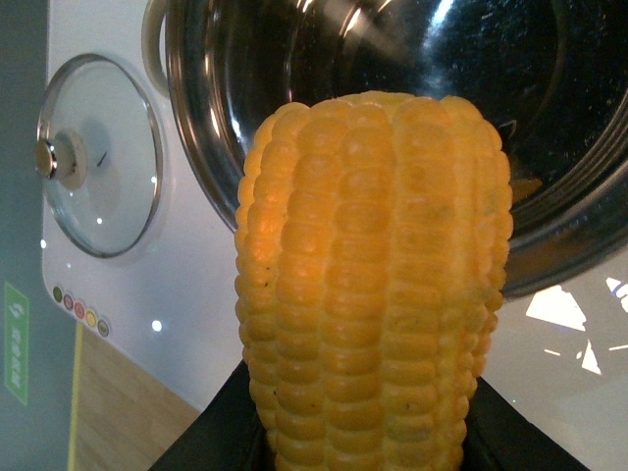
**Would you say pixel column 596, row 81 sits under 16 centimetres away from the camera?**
No

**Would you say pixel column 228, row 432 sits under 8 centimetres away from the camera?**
Yes

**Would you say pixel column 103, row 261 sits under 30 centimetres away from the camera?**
No

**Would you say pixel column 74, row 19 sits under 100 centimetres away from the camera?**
Yes

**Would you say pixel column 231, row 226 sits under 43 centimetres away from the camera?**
Yes

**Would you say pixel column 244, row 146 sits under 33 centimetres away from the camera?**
Yes

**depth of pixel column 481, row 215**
6.5 centimetres

